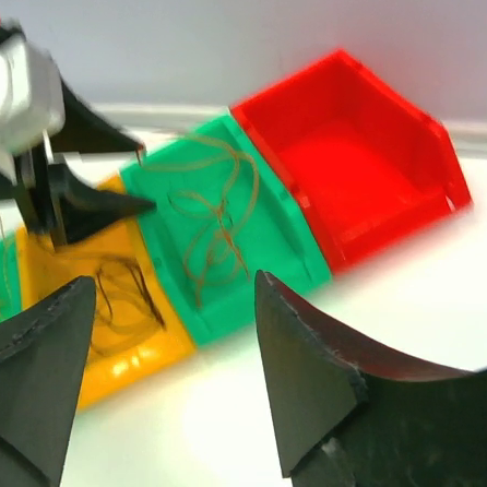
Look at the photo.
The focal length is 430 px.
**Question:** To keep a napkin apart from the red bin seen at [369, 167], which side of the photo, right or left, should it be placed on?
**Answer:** left

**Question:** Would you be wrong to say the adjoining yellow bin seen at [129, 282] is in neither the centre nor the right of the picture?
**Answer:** no

